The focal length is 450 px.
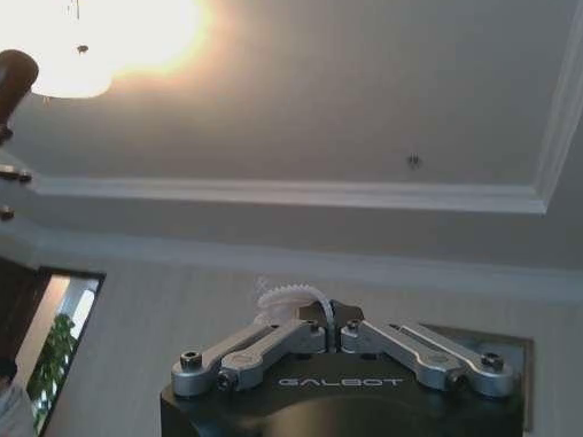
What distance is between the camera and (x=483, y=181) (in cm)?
259.1

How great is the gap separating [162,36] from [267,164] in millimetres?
1109

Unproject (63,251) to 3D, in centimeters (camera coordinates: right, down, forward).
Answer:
(-251.4, 36.6, 501.3)

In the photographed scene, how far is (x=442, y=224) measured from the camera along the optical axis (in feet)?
9.615

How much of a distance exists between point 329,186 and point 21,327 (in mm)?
3744

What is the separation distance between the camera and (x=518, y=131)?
2.135 meters

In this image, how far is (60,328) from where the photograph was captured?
4566 millimetres

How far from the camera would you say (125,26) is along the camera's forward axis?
6.732ft

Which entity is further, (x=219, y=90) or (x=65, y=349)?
(x=65, y=349)

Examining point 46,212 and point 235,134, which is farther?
point 46,212

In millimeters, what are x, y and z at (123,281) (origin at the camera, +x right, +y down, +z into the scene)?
(-1683, 632, 4553)

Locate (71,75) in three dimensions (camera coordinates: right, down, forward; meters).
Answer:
(-0.854, -0.559, 1.748)

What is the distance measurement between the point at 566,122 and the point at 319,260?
2390 millimetres

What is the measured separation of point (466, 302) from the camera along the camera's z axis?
3.386m

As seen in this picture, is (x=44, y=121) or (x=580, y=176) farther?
(x=44, y=121)

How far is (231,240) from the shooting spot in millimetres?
4115

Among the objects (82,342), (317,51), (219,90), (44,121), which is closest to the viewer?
(317,51)

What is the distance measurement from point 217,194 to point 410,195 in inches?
54.77

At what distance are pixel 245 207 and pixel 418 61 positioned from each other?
5.938ft

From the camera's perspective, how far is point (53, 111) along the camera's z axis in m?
2.913

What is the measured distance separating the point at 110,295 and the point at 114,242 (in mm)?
597

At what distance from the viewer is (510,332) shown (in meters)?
3.198

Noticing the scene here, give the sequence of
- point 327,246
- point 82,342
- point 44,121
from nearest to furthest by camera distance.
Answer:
point 44,121 < point 327,246 < point 82,342
